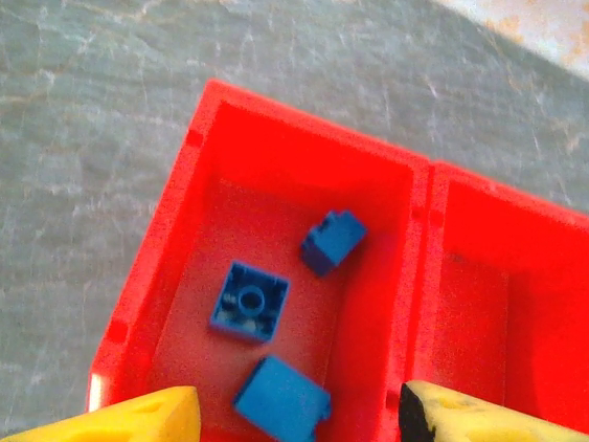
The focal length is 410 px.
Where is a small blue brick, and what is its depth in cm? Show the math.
Position in the image: (279, 400)
Edge pixels: (247, 379), (316, 425)
Span in pixels = √((316 - 247)² + (425 - 379)²) = 83 px
Physical span ≈ 4.1 cm
Depth = focal length · physical span / span in pixels = 410 · 4.1 / 83 = 20.3 cm
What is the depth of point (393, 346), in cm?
17.7
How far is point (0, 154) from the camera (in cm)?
23.9
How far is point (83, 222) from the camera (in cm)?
23.9
